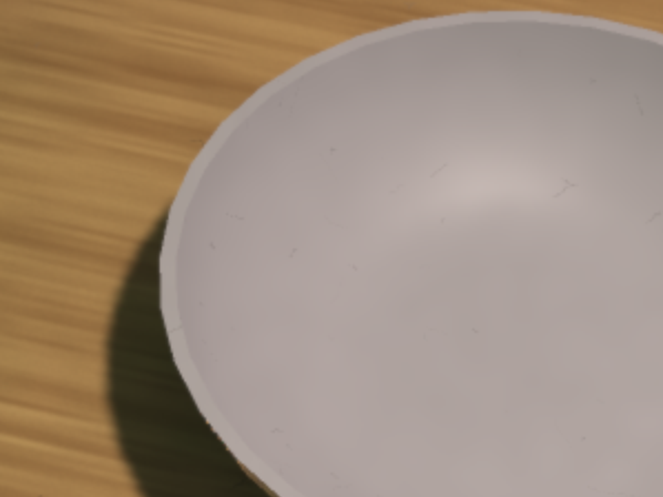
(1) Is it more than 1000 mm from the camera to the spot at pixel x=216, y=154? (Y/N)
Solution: N
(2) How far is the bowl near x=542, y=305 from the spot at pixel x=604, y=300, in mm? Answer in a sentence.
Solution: From the bowl near x=542, y=305 to the spot at pixel x=604, y=300 it is 13 mm.
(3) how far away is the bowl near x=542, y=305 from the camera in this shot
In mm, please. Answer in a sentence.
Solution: Looking through the camera, the bowl near x=542, y=305 is about 549 mm away.
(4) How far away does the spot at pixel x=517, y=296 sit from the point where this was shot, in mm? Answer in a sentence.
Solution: The depth at the spot at pixel x=517, y=296 is 550 mm.
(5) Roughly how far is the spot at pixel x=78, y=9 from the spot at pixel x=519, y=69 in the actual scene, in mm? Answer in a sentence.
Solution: The segment joining the spot at pixel x=78, y=9 and the spot at pixel x=519, y=69 has a length of 104 mm.
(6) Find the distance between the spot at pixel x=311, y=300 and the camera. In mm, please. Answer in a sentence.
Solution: The spot at pixel x=311, y=300 lies at roughly 543 mm from the camera.
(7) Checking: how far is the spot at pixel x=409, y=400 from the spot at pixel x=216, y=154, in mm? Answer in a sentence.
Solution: The segment joining the spot at pixel x=409, y=400 and the spot at pixel x=216, y=154 has a length of 60 mm.
